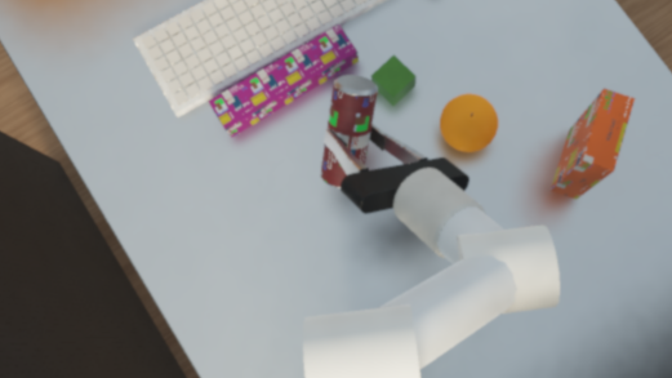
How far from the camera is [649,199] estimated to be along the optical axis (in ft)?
3.476

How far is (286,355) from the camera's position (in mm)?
1058

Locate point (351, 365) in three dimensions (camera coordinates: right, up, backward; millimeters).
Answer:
(12, -132, -609)

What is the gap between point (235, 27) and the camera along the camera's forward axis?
3.700 feet

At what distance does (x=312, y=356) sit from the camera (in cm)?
61.2

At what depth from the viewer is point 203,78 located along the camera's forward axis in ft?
3.676

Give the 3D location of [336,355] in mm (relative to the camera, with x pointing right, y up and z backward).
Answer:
(1, -125, -611)

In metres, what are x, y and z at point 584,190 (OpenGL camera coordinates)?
(0.320, -0.002, -1.004)

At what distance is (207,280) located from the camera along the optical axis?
1083 millimetres

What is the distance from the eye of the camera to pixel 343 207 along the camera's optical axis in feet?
3.569

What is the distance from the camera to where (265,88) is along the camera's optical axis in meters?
1.084

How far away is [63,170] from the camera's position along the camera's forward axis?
2.106 meters
